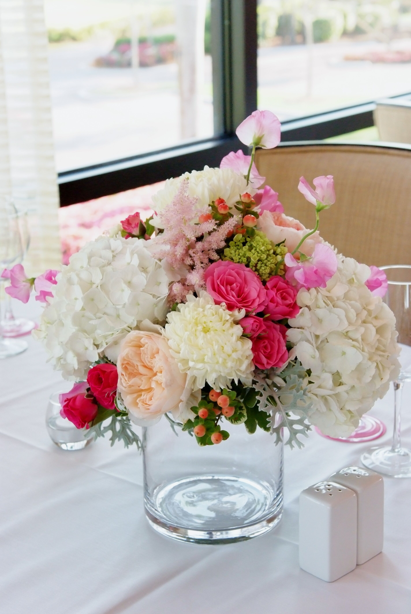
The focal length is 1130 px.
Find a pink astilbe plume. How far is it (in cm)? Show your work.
Position in the image: (190, 240)
Opposite edges: (181, 301), (187, 183)
Span in pixels = √((187 - 181)² + (301 - 183)²) = 118 px
Physical span ≈ 10.2 cm
Distance = focal length · physical span / span in pixels = 1130 · 10.2 / 118 = 97.7 cm
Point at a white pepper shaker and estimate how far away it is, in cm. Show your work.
Position in the image: (366, 508)
Opposite edges: (359, 466), (374, 555)
Span in pixels = √((374 - 359)² + (555 - 466)²) = 90 px
Physical span ≈ 8.1 cm
Distance = focal length · physical span / span in pixels = 1130 · 8.1 / 90 = 101.7 cm
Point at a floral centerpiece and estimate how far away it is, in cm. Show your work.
Position in the image: (217, 313)
Opposite edges: (12, 295), (389, 310)
Span in pixels = √((389 - 12)² + (310 - 295)²) = 377 px
Physical span ≈ 32.6 cm
Distance = focal length · physical span / span in pixels = 1130 · 32.6 / 377 = 97.7 cm
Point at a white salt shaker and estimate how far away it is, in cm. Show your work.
Position in the image: (327, 530)
Opposite edges: (327, 482), (328, 581)
Span in pixels = √((328 - 327)² + (581 - 482)²) = 99 px
Physical span ≈ 8.7 cm
Distance = focal length · physical span / span in pixels = 1130 · 8.7 / 99 = 99.3 cm
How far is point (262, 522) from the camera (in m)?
1.07
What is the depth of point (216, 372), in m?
0.94
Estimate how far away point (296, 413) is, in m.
1.00
